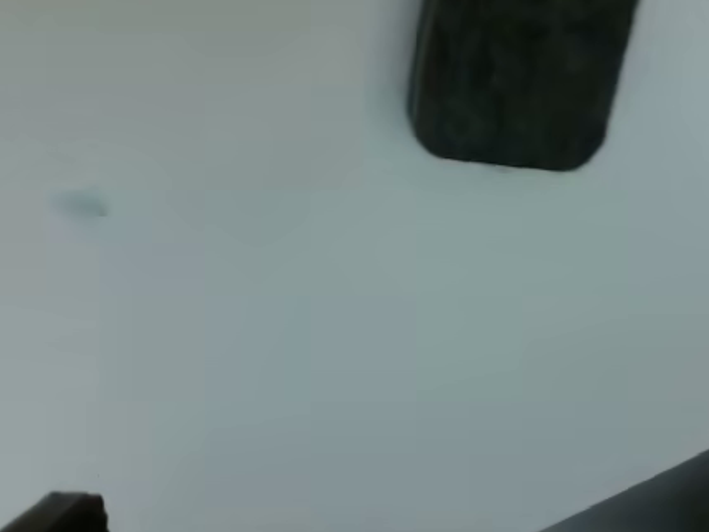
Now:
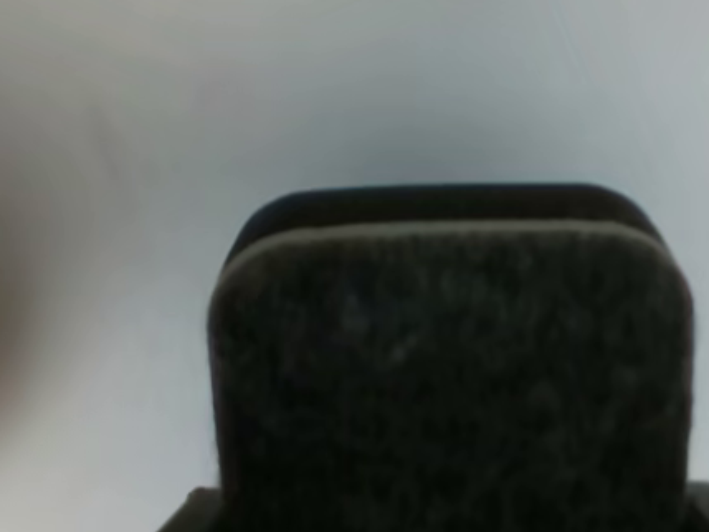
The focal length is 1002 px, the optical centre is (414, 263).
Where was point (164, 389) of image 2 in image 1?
out of view
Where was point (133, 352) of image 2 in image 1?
out of view
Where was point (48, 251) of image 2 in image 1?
out of view
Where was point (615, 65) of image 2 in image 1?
out of view
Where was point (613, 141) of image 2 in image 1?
out of view
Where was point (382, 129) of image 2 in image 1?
out of view
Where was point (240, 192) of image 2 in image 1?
out of view
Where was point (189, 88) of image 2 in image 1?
out of view
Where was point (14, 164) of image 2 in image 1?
out of view
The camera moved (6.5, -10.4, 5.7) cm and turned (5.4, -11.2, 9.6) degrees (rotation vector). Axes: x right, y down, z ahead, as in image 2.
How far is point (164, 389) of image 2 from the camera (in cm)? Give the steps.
Same point in image 1: out of view, so can't triangulate
Depth by eye ≈ 19.2 cm
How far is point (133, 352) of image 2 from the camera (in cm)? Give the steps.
Same point in image 1: out of view, so can't triangulate
Depth by eye ≈ 18.9 cm
